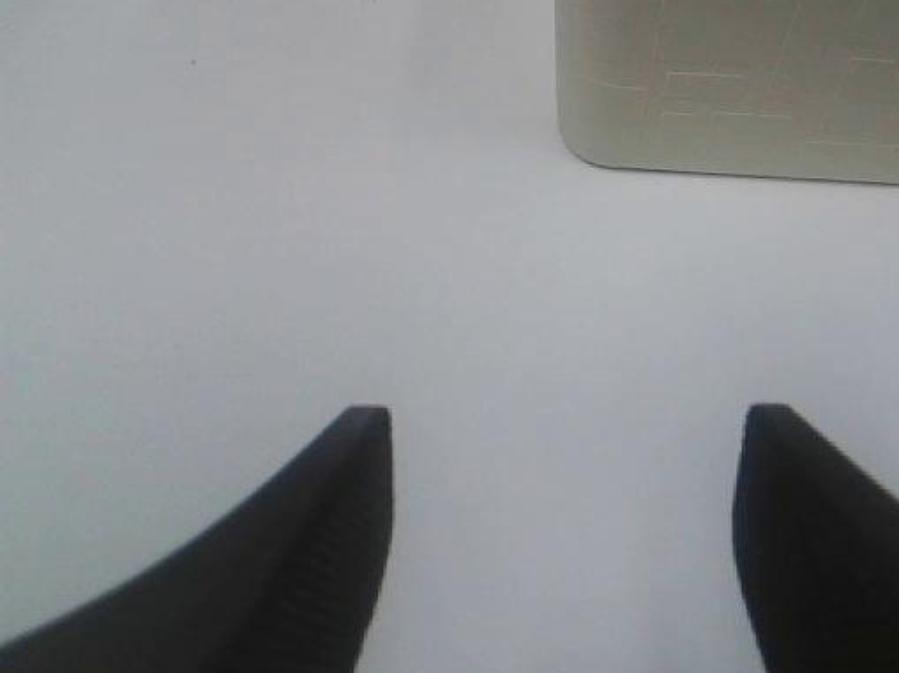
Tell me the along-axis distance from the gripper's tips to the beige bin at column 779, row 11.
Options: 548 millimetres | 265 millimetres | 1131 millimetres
265 millimetres
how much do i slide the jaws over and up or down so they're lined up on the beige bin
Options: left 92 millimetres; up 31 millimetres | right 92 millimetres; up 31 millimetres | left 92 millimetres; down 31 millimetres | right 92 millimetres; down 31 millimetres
right 92 millimetres; up 31 millimetres
